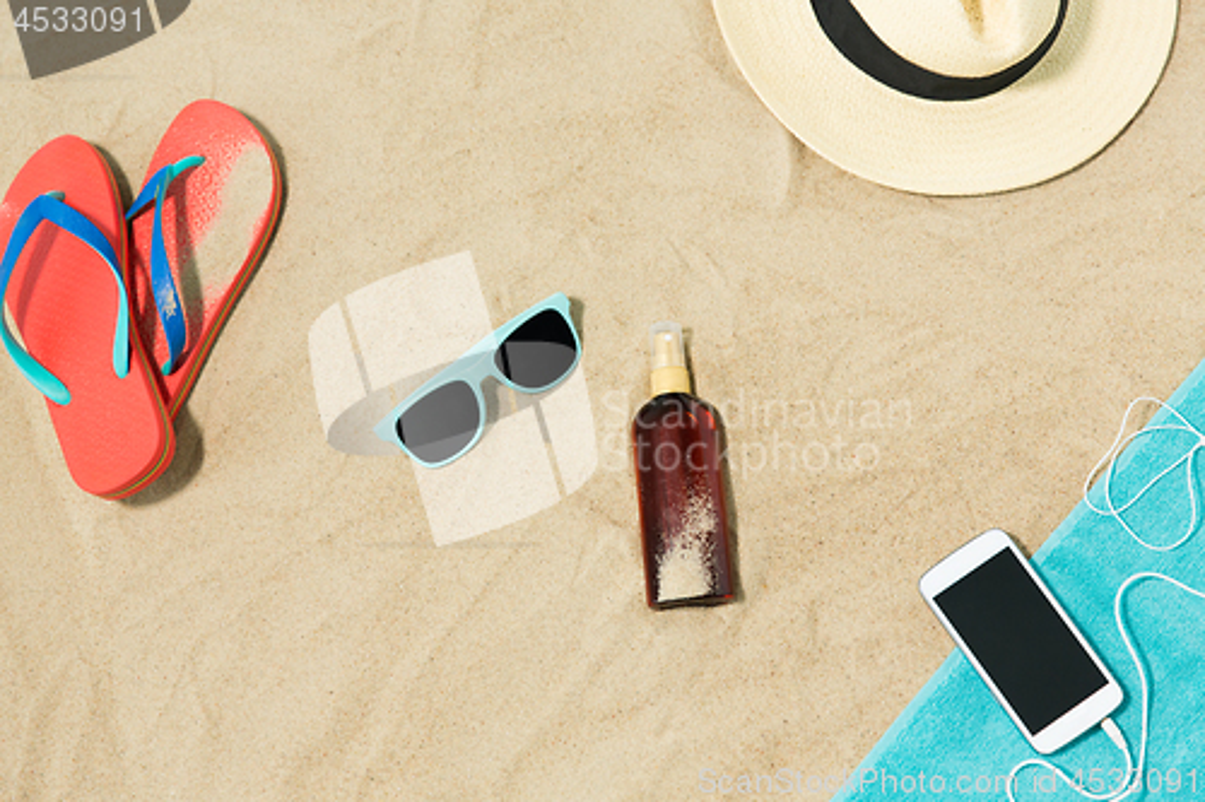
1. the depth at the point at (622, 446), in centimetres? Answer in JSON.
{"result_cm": 55.0}
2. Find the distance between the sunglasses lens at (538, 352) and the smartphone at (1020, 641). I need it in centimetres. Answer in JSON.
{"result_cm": 33.2}
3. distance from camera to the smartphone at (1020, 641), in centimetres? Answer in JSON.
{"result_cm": 49.8}
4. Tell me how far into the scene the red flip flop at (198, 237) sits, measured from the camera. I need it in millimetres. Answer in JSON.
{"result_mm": 598}
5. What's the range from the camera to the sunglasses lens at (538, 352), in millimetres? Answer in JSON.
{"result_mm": 548}
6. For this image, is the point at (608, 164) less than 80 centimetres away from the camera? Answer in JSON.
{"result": true}
